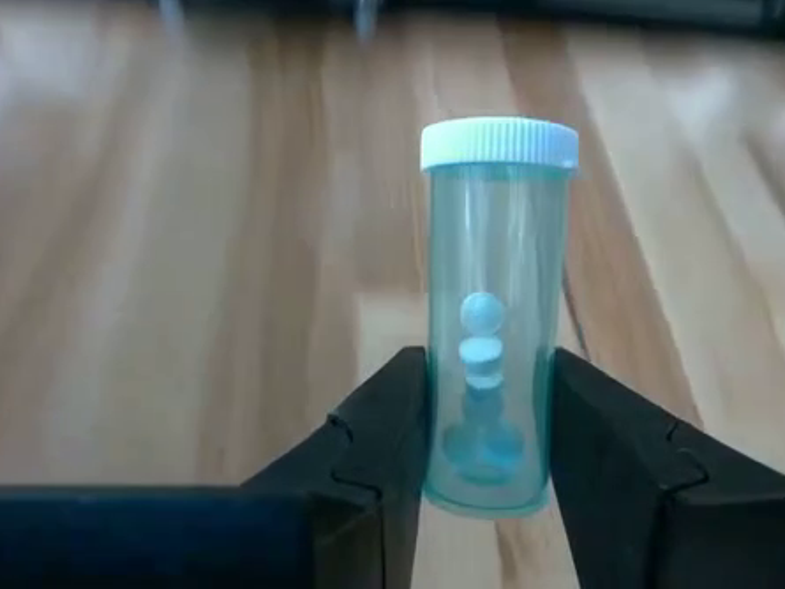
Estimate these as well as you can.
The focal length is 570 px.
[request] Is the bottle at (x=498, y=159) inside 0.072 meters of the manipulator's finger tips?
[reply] yes
